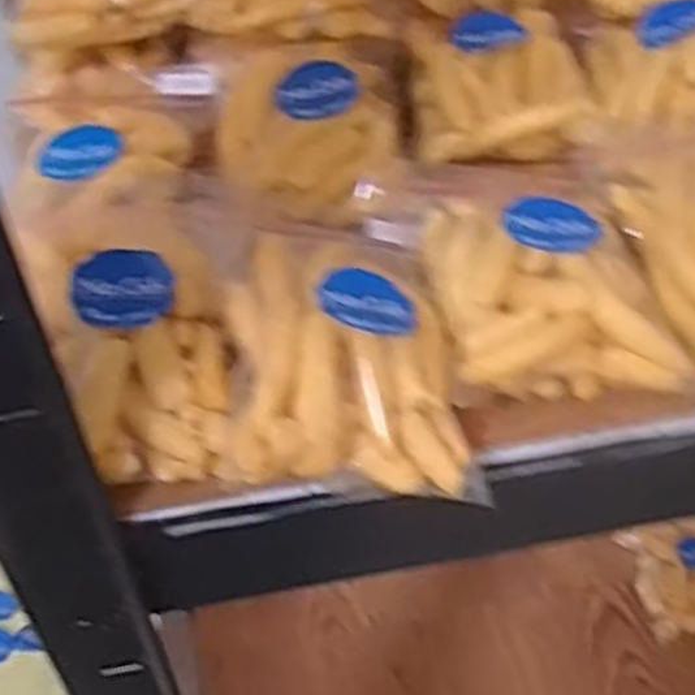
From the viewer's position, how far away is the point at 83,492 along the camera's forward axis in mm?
252

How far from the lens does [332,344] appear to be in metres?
0.257

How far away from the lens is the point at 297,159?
1.095ft

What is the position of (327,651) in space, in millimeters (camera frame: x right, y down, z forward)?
(-14, 215, 701)

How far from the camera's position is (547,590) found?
0.731m

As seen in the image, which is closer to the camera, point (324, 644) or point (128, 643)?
point (128, 643)

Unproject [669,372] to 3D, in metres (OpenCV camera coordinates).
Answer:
(0.086, 0.007, 0.270)

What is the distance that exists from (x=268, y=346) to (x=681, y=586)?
1.750 feet

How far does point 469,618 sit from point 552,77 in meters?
0.465

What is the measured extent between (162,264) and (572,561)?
0.539 m

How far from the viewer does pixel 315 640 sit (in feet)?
2.314

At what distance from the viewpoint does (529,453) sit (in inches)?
10.92

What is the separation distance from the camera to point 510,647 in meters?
0.702

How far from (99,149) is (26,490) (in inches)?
5.14

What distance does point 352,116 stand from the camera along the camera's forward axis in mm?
340

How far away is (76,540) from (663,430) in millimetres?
162

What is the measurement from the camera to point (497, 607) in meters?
0.726

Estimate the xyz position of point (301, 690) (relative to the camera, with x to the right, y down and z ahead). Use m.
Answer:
(-0.032, 0.234, 0.677)

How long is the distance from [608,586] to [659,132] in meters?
0.458
